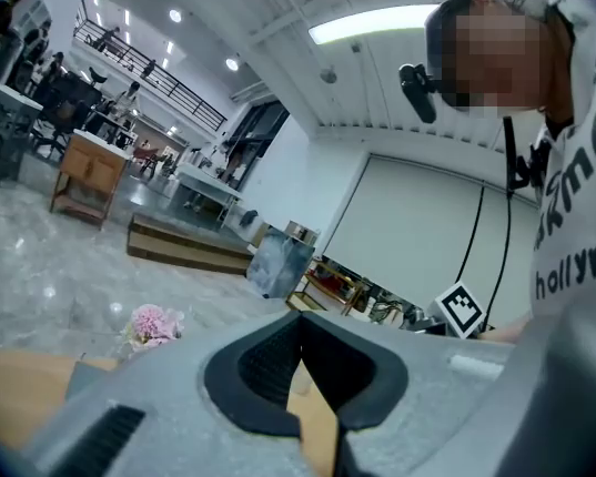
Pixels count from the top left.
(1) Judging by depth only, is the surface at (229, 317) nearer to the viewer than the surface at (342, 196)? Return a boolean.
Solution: True
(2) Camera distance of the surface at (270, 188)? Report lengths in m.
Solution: Seen from the camera, the surface at (270, 188) lies at a depth of 3.28 meters.
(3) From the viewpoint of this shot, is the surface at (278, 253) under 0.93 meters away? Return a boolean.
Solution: False
